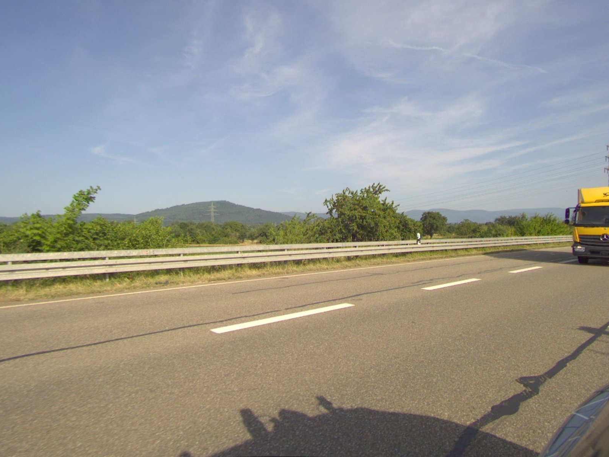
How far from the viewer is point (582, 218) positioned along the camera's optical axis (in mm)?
17114

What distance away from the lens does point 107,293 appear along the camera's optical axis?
26.4 feet

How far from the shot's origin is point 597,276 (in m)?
12.2

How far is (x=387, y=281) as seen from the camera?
10423 millimetres

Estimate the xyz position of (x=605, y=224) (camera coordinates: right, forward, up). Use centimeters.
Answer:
(1233, 1637, 16)

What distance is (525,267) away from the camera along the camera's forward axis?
579 inches

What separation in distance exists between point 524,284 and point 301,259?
22.6ft

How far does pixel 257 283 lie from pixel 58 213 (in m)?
6.73

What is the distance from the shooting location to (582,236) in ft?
55.7

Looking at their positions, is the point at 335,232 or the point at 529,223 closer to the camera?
the point at 335,232

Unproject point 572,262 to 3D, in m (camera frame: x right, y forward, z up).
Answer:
(11.46, 17.02, -1.38)

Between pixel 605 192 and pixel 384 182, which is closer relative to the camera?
pixel 605 192

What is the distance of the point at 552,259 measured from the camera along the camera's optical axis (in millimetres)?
17864

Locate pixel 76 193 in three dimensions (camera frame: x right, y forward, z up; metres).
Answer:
(-7.50, 11.96, 1.10)

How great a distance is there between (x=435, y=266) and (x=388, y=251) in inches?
122

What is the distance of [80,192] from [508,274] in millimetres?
14047

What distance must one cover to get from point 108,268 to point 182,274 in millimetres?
1980

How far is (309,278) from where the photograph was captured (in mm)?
10824

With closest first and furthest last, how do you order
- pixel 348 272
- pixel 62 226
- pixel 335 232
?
1. pixel 348 272
2. pixel 62 226
3. pixel 335 232

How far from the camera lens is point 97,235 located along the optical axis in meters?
13.4

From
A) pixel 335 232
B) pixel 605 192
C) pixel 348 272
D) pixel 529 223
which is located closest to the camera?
pixel 348 272

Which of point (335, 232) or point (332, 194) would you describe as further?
point (332, 194)

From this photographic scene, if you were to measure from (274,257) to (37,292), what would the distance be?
22.1ft
